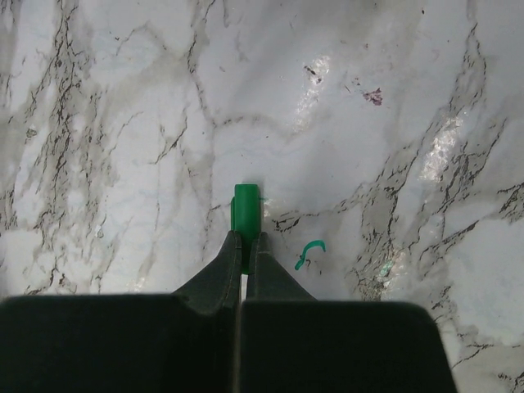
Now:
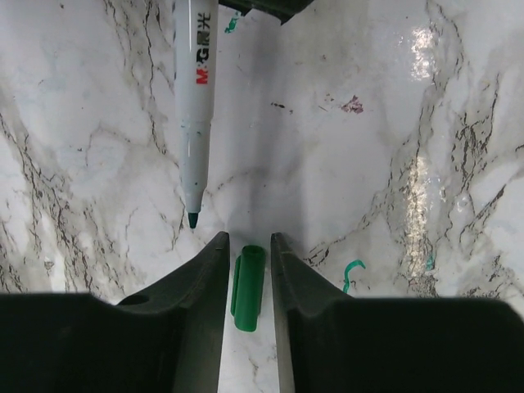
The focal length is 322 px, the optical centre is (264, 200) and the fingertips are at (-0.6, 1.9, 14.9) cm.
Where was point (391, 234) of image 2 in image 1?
[361, 228]
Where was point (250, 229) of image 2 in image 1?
[237, 171]
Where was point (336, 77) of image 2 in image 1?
[369, 66]
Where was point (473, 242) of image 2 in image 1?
[431, 265]
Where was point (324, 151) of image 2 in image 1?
[333, 127]
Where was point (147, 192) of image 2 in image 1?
[159, 102]
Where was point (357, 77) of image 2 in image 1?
[387, 73]
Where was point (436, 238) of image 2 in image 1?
[400, 248]
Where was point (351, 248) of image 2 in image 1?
[320, 227]
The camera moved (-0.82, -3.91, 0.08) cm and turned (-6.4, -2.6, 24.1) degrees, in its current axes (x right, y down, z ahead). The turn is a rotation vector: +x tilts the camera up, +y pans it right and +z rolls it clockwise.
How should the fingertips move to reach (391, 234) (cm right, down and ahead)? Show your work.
Same point in image 1: (361, 228)
Lens distortion: small
With the camera's turn undone = (361, 228) rotated by (6.4, 2.6, -24.1) degrees = (373, 147)
Parallax in y = 147 - 234 = -87 px
Pixels from centre = 147 - 200 = -53 px
Depth = (focal length × move down - pixels from centre × move ahead) / parallax = (322 × (-3.91) - (-53) × 0.08) / (-87) = (-1259.02 - (-4.24)) / (-87) = -1254.78 / (-87) = 14.4 cm
Right of the camera = (x - centre x) × depth / focal length = (391 - 264) × 14.4 / 322 = 5.7 cm
Down from the camera = (y - centre y) × depth / focal length = (234 - 200) × 14.4 / 322 = 1.5 cm
Offset = (right, down, depth) - fingertips = (5.7, 1.5, 14.4) - (-0.6, 1.9, 14.9) = (6.3, -0.4, -0.5) cm
Between the fingers? no
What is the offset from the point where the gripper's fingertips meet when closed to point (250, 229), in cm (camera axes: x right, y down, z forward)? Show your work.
Same point in image 1: (237, 171)
Lens distortion: small
With the camera's turn undone = (237, 171) rotated by (6.4, 2.6, -24.1) degrees = (234, 146)
Parallax in y = 146 - 229 = -83 px
Pixels from centre = 146 - 200 = -54 px
Depth = (focal length × move down - pixels from centre × move ahead) / parallax = (322 × (-3.91) - (-54) × 0.08) / (-83) = (-1259.02 - (-4.32)) / (-83) = -1254.7 / (-83) = 15.1 cm
Right of the camera = (x - centre x) × depth / focal length = (250 - 264) × 15.1 / 322 = -0.7 cm
Down from the camera = (y - centre y) × depth / focal length = (229 - 200) × 15.1 / 322 = 1.4 cm
Offset = (right, down, depth) - fingertips = (-0.7, 1.4, 15.1) - (-0.6, 1.9, 14.9) = (-0.1, -0.5, 0.2) cm
Between the fingers? maybe
